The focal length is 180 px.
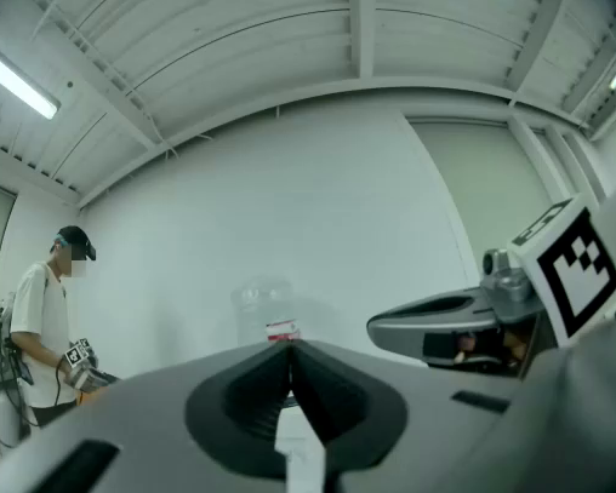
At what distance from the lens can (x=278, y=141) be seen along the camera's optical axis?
1245 millimetres

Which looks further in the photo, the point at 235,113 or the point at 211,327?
the point at 235,113

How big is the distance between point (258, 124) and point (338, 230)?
115.2 centimetres

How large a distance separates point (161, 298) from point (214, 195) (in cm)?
83.2

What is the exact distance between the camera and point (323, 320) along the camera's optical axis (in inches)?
34.36

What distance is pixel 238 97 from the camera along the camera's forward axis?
3.960ft

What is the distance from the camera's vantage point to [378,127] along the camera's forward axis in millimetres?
1181

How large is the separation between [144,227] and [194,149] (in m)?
0.82

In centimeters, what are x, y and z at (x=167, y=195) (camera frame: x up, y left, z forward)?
(44.2, 117.3, 126.7)

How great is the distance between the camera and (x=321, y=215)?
103.5 centimetres

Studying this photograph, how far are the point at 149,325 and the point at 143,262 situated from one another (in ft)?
1.65

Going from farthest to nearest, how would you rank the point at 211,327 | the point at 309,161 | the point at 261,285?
the point at 309,161
the point at 211,327
the point at 261,285

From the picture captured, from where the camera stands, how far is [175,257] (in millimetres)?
1098

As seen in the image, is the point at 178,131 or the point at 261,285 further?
the point at 178,131

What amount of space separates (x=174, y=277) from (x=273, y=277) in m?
0.87

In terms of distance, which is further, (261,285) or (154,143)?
(154,143)

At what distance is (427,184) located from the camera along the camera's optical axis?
3.336 ft

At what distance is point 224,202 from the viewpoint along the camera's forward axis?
1155 millimetres

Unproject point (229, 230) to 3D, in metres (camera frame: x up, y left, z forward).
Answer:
(0.102, 0.494, 1.090)

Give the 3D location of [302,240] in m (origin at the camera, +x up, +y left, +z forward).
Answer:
(0.034, 0.030, 1.008)

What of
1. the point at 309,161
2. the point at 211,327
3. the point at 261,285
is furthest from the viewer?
the point at 309,161

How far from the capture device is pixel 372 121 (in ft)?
3.95

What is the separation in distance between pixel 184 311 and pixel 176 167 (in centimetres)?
126.6
